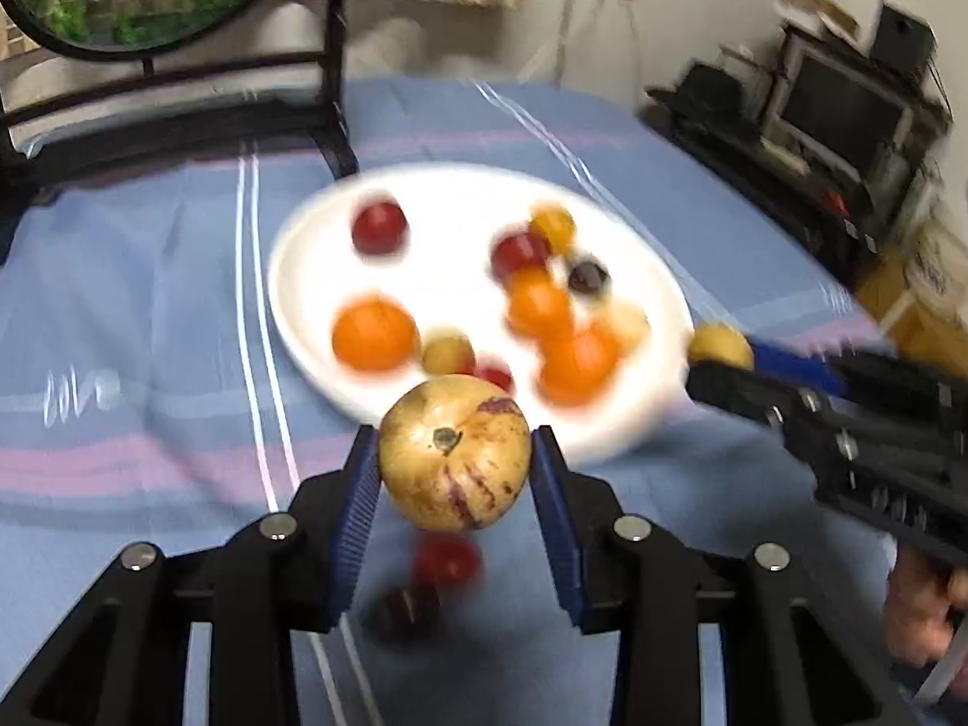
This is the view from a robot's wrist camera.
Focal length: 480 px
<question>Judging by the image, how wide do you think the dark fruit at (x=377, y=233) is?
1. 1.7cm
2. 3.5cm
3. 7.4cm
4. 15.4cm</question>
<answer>2</answer>
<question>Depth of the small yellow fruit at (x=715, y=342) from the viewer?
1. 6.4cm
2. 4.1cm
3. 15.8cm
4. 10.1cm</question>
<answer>3</answer>
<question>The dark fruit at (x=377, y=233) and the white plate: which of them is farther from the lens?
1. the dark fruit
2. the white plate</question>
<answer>2</answer>
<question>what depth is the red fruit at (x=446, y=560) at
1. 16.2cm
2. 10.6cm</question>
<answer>1</answer>
